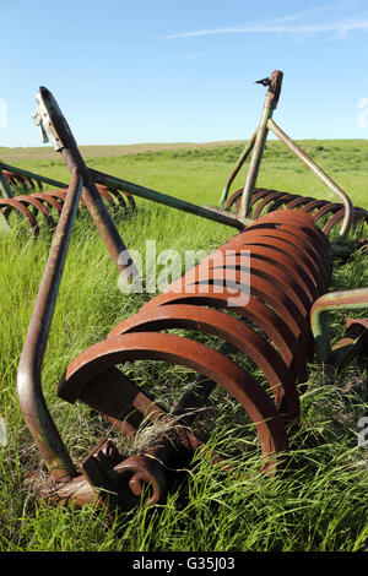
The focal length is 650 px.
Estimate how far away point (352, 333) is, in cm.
213.9
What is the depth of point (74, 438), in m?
1.752
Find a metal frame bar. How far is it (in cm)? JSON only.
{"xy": [54, 278], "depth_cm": 173.2}
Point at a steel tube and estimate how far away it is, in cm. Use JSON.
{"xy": [39, 346], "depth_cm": 153.9}
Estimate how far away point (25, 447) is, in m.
1.722
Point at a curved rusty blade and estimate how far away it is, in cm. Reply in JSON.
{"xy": [193, 362], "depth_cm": 138.2}
